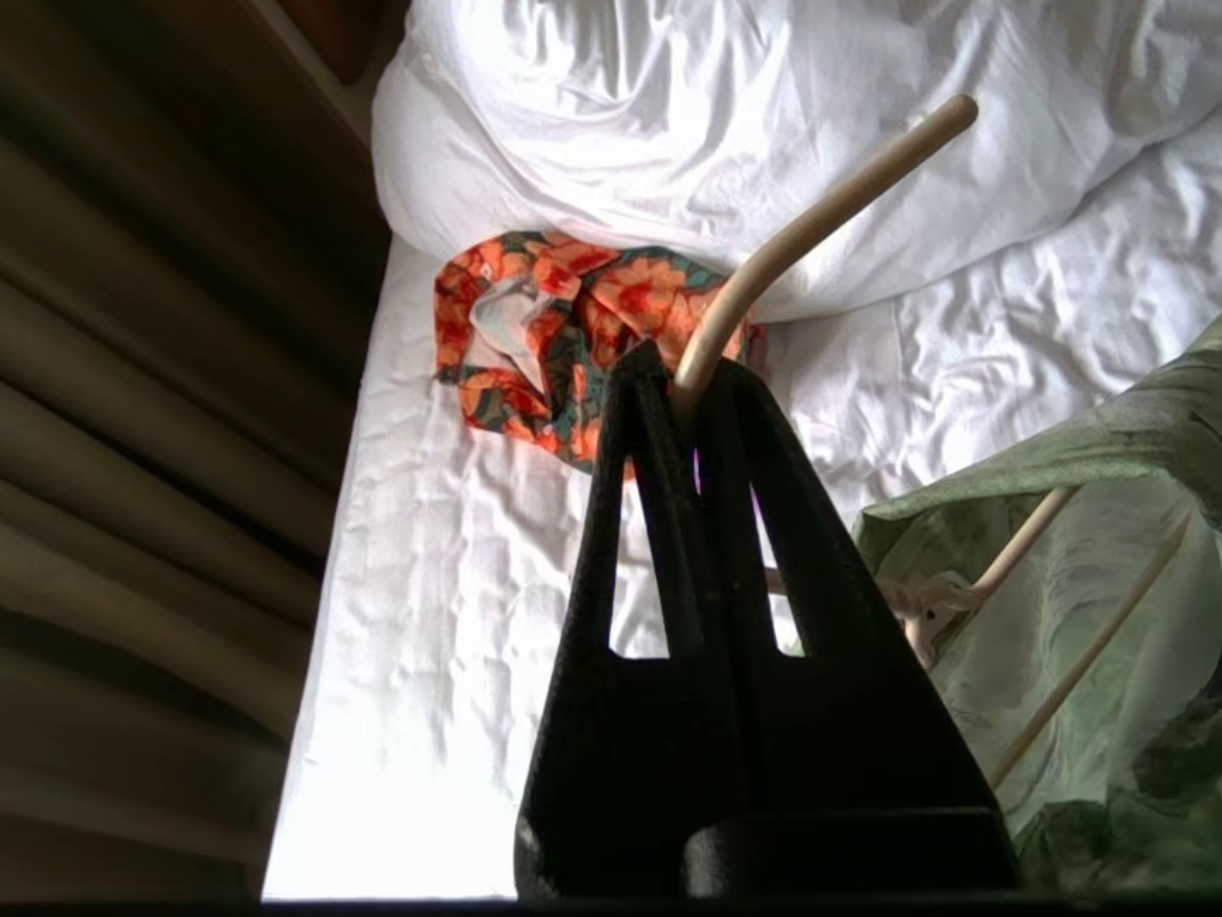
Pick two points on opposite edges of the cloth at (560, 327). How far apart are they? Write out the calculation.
True size ≈ 22.4 cm
Edges: (516, 437), (594, 246)
Apparent size = sqrt((594 - 516)^2 + (437 - 246)^2) = 206 px
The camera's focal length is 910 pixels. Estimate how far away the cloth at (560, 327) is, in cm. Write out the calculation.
Distance = focal length * true size / apparent size = 910 * 22.4 / 206 = 99.0 cm
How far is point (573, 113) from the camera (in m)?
0.880
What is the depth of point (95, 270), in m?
1.558
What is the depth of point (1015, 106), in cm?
76.6
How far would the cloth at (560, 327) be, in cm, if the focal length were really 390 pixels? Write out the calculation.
Distance = focal length * true size / apparent size = 390 * 22.4 / 206 = 42.4 cm
